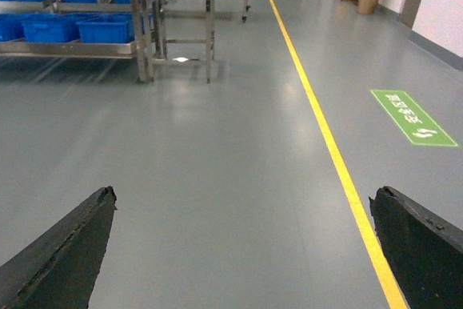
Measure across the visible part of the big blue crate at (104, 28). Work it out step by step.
True size ≈ 37.9 cm
Endpoints: (79, 28), (133, 28)
Size in pixels = 133 − 79 = 54 px
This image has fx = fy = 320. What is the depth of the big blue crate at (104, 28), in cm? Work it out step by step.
Depth = focal length × true size ÷ size in pixels = 320 × 37.9 ÷ 54 = 224.6 cm
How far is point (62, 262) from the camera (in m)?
0.071
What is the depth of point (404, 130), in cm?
203.9
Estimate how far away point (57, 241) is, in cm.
7.4
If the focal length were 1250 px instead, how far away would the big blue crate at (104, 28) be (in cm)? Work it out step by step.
Depth = focal length × true size ÷ size in pixels = 1250 × 37.9 ÷ 54 = 877.3 cm
